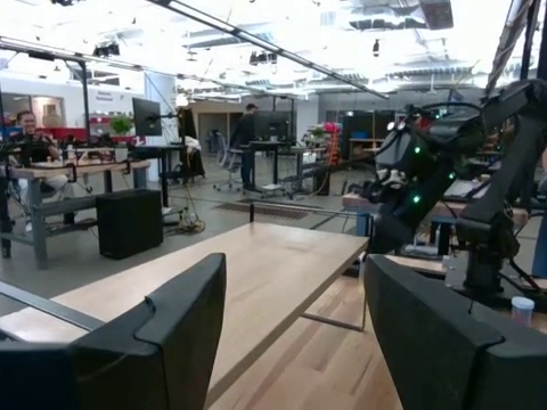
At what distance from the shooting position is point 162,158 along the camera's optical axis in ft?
13.867

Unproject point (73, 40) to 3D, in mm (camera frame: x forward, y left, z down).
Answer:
(4343, 2379, -1959)

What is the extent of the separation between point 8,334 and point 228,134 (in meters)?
4.857

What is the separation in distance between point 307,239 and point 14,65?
15.916 ft

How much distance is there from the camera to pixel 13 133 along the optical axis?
3.522 m

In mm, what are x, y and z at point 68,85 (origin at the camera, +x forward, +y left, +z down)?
(4311, 2415, -1406)

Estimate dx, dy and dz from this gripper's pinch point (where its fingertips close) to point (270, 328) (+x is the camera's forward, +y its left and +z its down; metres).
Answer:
(0.169, 0.011, 0.074)

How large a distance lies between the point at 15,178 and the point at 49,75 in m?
1.896

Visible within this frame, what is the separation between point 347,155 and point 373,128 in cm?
47.0

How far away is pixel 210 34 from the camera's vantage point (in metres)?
4.535

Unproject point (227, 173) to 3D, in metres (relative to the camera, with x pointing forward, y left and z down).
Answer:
(5.298, 0.661, -0.447)

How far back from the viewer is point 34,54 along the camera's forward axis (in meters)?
3.964

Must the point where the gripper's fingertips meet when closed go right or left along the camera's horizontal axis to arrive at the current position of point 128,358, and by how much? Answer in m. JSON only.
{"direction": "left", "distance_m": 0.026}

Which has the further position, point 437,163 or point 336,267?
point 437,163

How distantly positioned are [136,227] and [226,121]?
228.6 centimetres

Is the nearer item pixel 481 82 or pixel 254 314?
pixel 254 314

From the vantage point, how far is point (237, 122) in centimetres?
479.2

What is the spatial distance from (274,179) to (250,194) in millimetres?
410

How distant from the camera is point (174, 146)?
4.306 meters

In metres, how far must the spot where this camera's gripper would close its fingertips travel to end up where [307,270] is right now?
0.295

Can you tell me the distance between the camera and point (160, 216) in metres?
3.483

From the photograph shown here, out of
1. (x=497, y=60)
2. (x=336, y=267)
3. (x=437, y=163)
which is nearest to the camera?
(x=336, y=267)

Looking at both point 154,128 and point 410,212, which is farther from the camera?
point 154,128

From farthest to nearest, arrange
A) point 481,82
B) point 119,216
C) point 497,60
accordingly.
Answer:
1. point 481,82
2. point 497,60
3. point 119,216

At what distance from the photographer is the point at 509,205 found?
0.556 meters

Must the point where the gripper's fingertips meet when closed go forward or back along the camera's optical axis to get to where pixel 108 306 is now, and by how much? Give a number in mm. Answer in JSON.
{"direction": "forward", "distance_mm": 200}

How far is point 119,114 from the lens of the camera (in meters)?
4.536
